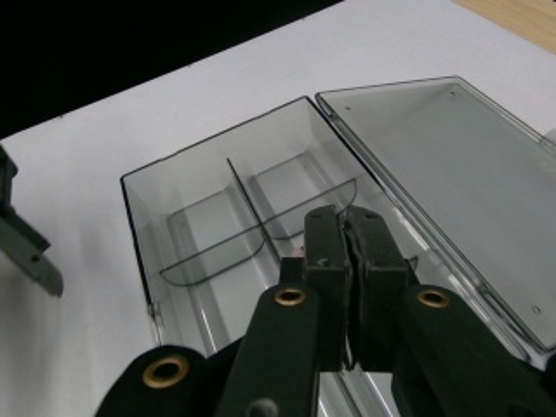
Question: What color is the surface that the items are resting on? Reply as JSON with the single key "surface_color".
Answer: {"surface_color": "white"}

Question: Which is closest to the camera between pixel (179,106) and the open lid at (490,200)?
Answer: the open lid at (490,200)

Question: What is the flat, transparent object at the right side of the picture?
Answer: The box's open lid

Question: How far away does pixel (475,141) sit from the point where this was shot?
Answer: 24.2 cm

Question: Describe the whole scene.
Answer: A clear plastic box with dividers sits open on a white surface, with its lid folded out to the right. A black gripper with brass-colored ring fittings reaches in from the bottom of the picture, its jaws over the box. Part of another dark object shows at the left edge, and the top left corner is black.

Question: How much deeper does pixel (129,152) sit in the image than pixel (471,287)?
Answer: 16.9 cm

